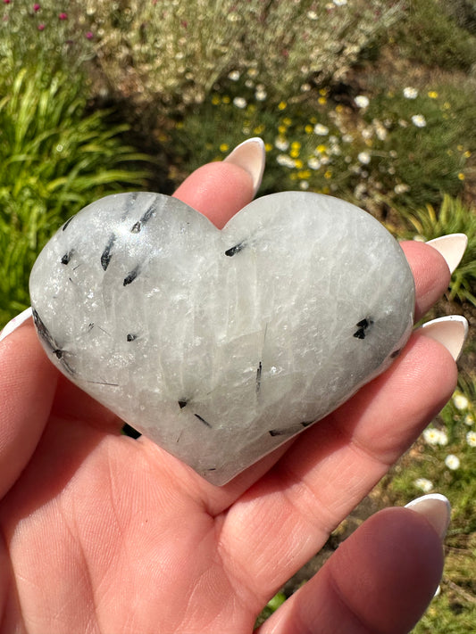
**Question:** Figure out the length of the polished stone heart at (221, 317).
**Answer:** Around 7.2 cm.

**Question:** What's the distance to the polished stone heart at (221, 317) from the camera position?
**Answer:** Around 15.1 cm.

